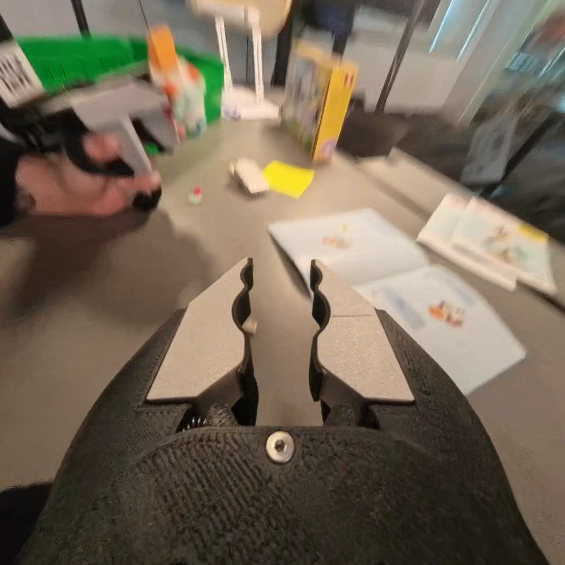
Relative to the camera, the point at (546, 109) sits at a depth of 1.46 metres.
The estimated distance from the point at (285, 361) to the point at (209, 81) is 0.53 metres.
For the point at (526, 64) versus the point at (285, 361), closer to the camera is the point at (285, 361).
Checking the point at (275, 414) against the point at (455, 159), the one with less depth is the point at (275, 414).
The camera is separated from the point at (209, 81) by 0.45 metres.
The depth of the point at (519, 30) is 3.30 metres.
